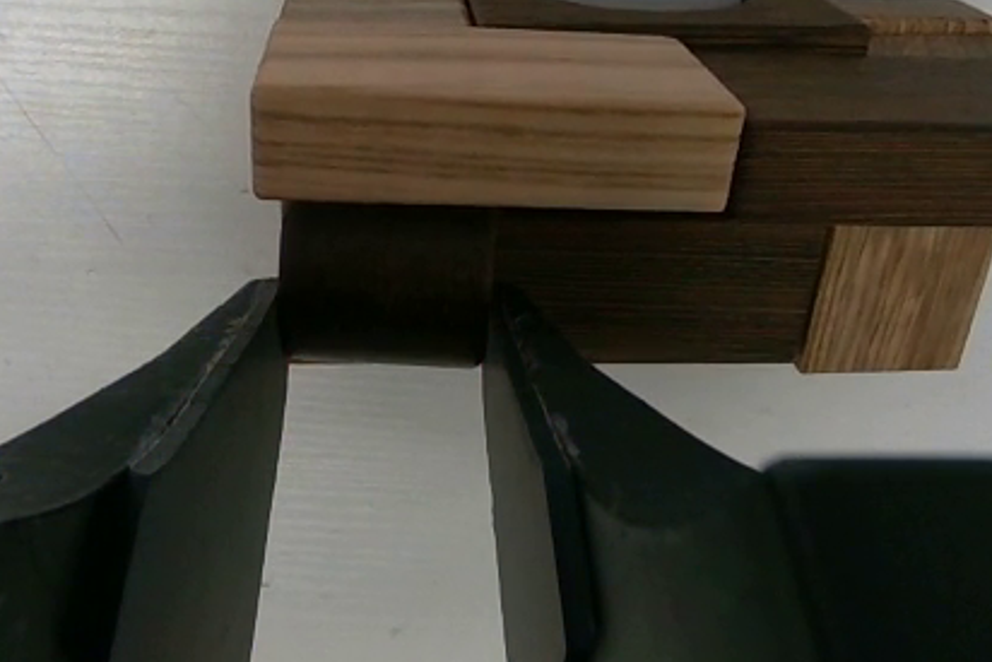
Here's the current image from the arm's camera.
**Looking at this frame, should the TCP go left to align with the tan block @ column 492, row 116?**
No

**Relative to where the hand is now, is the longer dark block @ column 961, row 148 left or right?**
Pretty sure it's right.

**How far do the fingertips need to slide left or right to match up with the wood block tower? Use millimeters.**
42 millimetres right or so.

